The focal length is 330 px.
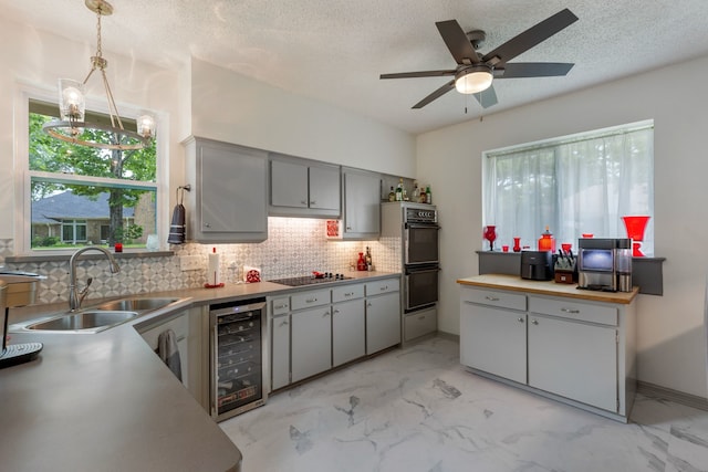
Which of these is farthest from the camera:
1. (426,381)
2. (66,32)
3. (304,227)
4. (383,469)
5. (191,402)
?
(304,227)

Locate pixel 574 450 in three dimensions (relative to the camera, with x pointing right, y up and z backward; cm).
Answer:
(139, -136, -207)

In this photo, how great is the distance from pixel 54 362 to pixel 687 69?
4449 millimetres

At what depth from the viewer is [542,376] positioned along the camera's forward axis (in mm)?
2691

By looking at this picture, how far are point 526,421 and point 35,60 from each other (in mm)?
4264

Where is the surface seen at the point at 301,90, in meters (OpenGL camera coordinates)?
(-0.51, 1.42, -3.19)

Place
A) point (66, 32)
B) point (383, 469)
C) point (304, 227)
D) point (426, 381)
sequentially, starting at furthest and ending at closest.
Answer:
point (304, 227), point (426, 381), point (66, 32), point (383, 469)

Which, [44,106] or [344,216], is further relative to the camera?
[344,216]

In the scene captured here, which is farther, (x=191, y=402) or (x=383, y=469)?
(x=383, y=469)

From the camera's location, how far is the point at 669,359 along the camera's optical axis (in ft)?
8.97

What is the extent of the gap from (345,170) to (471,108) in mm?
1565

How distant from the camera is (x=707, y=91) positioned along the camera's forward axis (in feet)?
8.48

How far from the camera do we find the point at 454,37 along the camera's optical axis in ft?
5.82

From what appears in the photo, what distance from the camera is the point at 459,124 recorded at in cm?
412

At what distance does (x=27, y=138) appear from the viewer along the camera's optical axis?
2236mm

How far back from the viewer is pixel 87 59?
7.89 ft

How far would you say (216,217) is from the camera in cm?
271

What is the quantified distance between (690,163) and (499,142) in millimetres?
1614

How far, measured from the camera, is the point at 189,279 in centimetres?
284

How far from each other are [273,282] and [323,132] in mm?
1647

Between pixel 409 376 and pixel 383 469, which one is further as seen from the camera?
pixel 409 376

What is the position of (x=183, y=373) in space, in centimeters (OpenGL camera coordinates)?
(-113, -91, -217)

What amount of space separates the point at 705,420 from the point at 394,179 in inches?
139
